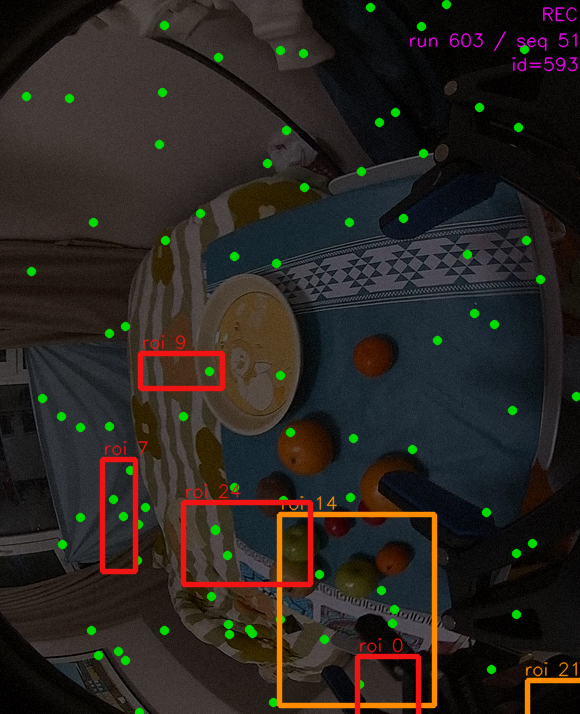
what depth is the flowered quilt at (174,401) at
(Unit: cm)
86.1

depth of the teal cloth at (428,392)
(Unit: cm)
23.2

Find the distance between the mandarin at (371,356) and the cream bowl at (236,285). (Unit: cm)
20.5

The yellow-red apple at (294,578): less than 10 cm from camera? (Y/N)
N

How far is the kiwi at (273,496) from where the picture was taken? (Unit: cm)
31.3

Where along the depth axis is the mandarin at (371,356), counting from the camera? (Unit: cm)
23.6

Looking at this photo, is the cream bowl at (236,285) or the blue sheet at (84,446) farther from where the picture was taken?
blue sheet

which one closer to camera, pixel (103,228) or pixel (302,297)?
pixel (302,297)

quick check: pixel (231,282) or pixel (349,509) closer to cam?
pixel (349,509)

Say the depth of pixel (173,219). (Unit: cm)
102.5

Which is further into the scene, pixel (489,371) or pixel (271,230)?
pixel (271,230)

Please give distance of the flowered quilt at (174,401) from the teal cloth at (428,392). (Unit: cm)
85.3

